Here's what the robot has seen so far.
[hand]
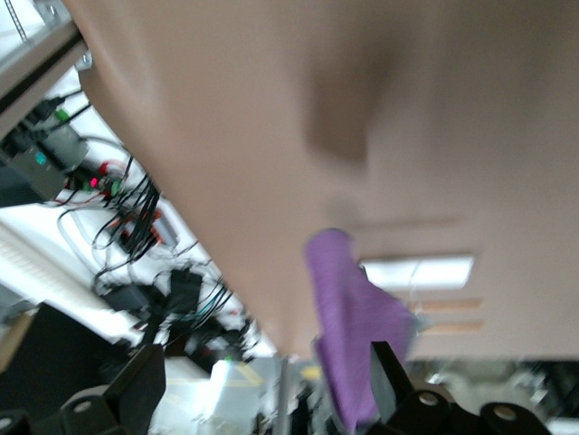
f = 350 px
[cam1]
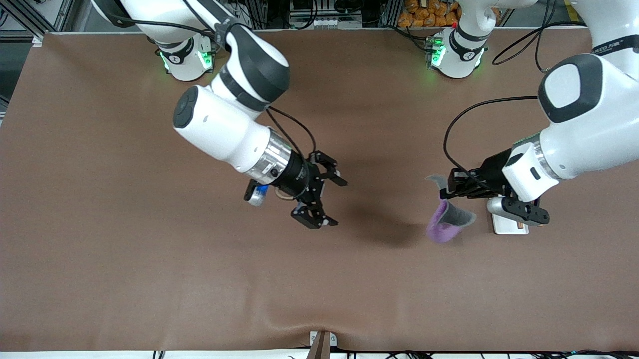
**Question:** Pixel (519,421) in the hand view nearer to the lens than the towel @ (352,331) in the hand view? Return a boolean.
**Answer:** True

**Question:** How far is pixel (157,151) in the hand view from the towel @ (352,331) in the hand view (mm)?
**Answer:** 398mm

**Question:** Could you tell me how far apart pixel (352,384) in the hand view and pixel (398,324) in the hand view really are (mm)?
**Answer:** 69mm

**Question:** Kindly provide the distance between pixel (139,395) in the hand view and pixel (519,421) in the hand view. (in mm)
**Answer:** 119mm

